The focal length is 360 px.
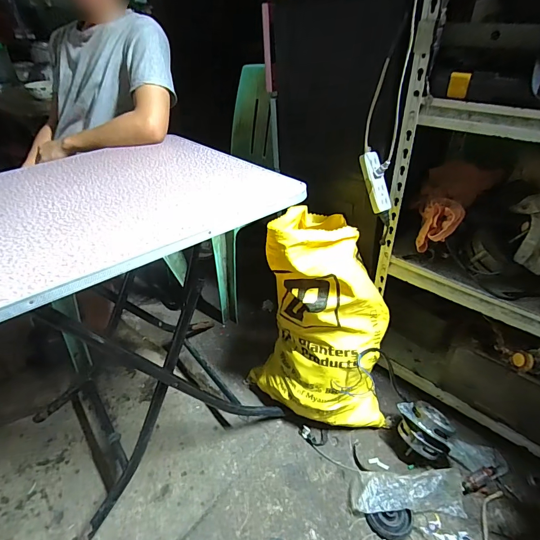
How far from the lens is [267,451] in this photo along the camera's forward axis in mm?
942

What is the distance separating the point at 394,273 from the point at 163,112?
72.2 cm

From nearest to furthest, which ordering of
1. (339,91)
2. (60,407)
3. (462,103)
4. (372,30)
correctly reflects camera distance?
(462,103)
(372,30)
(339,91)
(60,407)

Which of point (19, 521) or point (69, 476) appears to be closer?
point (19, 521)

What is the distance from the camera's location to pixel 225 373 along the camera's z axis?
1.154 metres

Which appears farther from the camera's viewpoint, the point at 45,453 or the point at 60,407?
the point at 60,407

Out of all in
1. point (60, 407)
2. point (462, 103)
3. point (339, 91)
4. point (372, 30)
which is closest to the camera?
point (462, 103)

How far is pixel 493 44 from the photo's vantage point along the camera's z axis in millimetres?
652

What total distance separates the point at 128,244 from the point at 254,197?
20.8 cm

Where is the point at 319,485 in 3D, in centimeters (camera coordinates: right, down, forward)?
(12.0, 52.8, 87.5)

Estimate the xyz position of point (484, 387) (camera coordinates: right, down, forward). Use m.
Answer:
(0.536, 0.294, 0.892)

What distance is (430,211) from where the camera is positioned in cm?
84.1

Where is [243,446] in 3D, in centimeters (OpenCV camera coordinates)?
(-6.8, 46.6, 94.8)

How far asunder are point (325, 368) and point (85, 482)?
2.150ft

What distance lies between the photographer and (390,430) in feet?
3.197

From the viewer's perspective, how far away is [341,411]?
3.071 ft

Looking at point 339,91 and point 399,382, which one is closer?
point 339,91

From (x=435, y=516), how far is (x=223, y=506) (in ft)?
1.591

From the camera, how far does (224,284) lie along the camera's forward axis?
1.268 meters

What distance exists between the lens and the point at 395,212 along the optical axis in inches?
33.92

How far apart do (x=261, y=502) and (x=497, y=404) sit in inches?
24.63

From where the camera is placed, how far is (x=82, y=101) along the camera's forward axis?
39.86 inches

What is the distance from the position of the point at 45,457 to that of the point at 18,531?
6.75 inches
